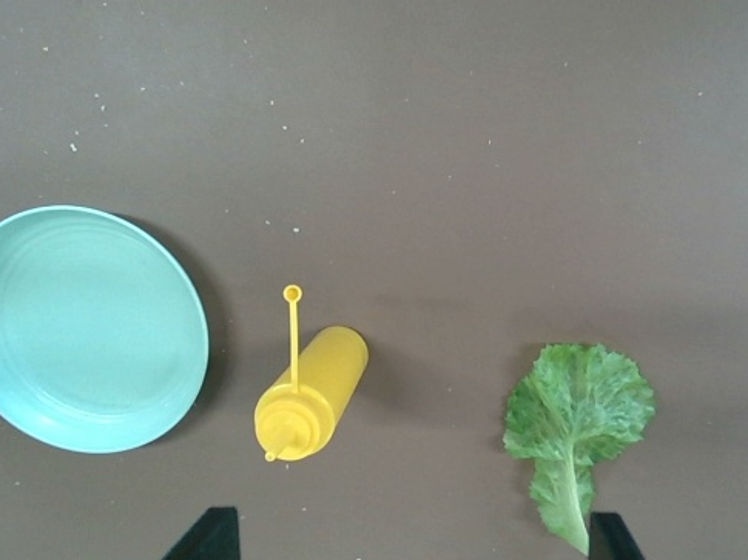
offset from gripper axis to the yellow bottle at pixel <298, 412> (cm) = left 7.9, then down 2.0
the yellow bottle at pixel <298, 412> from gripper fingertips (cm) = 19.4
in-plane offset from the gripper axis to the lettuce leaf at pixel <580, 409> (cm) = right 11.1, then down 5.7
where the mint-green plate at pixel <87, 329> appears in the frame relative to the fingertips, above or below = above
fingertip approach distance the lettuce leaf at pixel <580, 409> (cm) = 30.7
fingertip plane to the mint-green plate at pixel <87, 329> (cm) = 32.3
